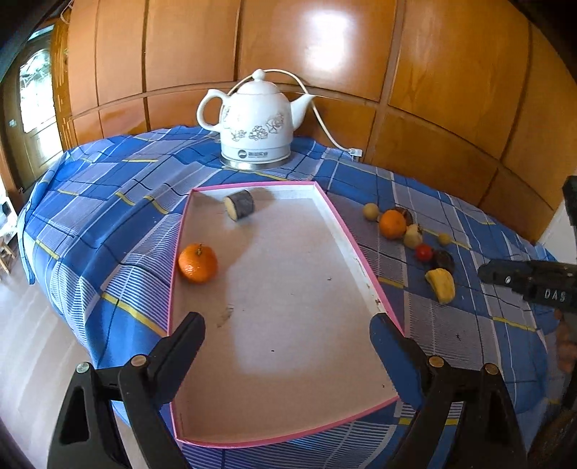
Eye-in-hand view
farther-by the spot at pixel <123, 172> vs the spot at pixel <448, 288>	6.8 inches
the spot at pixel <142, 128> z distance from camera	24.5 inches
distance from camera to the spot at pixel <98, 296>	7.1 inches
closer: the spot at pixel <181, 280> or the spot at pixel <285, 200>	The spot at pixel <181, 280>
